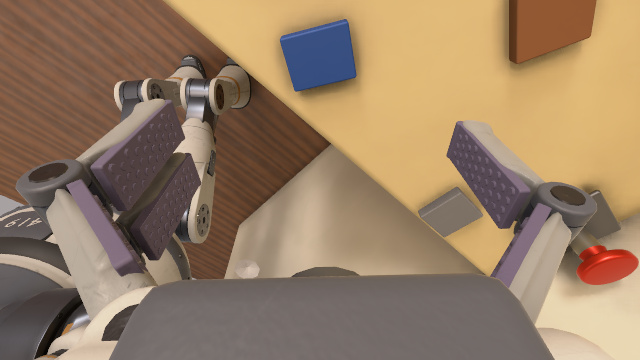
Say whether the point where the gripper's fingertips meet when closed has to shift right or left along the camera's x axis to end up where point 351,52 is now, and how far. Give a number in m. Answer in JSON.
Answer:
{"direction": "right", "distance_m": 0.028}

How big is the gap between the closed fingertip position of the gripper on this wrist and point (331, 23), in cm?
16.0

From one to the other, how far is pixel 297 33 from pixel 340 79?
0.054m

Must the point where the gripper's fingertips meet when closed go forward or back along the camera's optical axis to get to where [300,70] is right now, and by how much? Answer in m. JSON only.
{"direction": "forward", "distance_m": 0.127}

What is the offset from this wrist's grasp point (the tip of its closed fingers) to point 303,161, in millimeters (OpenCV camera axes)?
(-79, -71, 1240)

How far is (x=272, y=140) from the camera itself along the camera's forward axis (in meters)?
1.299

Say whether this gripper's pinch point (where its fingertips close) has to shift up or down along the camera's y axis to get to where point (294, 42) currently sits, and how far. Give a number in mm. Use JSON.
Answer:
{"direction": "up", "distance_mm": 100}

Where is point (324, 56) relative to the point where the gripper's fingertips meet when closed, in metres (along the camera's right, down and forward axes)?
(0.004, -0.091, 0.120)

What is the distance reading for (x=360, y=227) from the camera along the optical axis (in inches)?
32.46

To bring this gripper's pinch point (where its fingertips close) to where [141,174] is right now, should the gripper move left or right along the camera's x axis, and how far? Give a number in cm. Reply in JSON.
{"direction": "left", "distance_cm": 6.0}

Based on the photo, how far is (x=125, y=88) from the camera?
0.727 metres

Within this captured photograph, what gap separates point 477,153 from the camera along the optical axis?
11.1 centimetres

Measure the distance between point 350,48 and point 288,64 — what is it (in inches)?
2.21

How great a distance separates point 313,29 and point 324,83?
0.046m

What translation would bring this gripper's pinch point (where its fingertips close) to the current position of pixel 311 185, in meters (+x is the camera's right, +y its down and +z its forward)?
(-0.036, 0.041, 1.091)

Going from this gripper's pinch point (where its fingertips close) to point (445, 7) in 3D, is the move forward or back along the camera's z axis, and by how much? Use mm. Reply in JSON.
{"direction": "forward", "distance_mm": 110}

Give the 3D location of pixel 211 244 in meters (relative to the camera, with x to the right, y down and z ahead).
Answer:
(-0.660, 0.393, 1.737)

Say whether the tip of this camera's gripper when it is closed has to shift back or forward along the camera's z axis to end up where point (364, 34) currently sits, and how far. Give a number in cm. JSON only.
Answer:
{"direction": "forward", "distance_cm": 12.2}

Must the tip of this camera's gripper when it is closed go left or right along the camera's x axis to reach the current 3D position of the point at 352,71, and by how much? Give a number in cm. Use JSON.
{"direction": "right", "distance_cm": 3.0}

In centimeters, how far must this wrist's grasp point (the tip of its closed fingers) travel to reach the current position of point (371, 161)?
21.5
